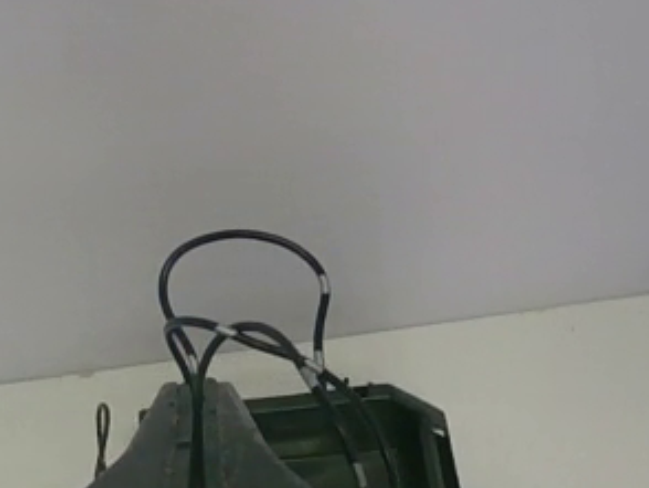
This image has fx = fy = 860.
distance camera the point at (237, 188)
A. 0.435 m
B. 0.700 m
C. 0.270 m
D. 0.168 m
A
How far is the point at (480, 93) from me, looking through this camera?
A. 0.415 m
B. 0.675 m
A
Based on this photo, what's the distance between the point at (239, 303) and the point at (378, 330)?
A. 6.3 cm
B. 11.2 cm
B
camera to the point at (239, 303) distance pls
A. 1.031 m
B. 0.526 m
B
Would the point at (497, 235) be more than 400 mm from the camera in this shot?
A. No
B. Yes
B
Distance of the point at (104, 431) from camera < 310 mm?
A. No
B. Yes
A
